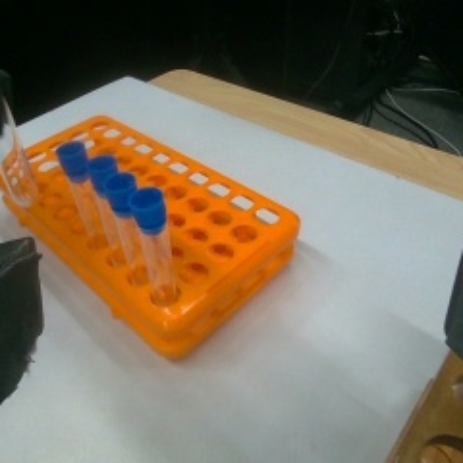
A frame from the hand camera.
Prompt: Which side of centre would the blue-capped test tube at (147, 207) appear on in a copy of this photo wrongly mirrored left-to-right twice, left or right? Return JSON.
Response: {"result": "left"}

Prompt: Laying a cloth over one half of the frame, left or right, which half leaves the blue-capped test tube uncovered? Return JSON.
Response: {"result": "right"}

